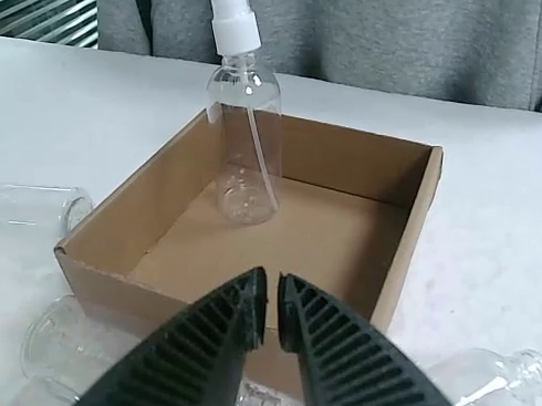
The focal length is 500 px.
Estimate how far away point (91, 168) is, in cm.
36.3
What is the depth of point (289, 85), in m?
0.452
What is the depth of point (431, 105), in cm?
41.7
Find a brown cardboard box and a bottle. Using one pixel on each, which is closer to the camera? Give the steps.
Brown cardboard box: pixel (156, 247), depth ≈ 29.5 cm
Bottle: pixel (242, 87), depth ≈ 25.9 cm
Compare the depths: 25.9 < 29.5
Answer: bottle
